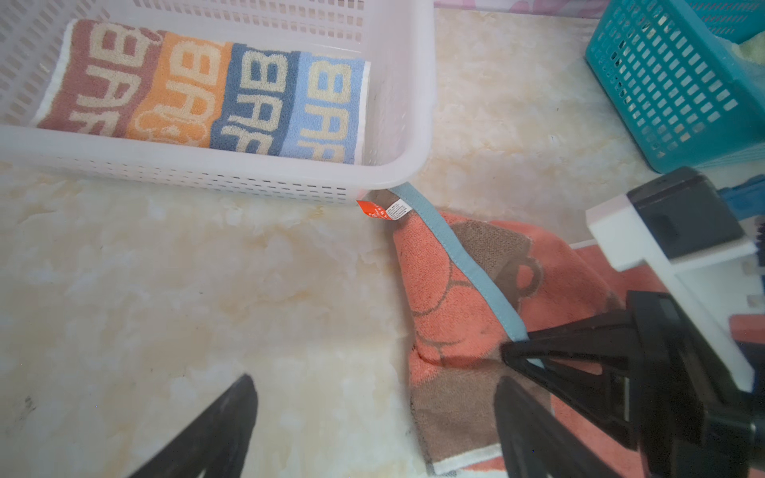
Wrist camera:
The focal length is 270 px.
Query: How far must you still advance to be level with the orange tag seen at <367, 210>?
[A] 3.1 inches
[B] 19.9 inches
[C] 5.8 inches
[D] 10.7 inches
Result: C
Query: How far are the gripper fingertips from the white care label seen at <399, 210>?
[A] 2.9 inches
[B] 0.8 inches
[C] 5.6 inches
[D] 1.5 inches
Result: C
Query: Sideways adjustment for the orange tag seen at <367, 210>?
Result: Left: 0.1 inches
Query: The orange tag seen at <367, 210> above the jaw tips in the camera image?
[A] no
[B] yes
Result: B
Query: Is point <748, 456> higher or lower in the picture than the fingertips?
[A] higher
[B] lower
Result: B
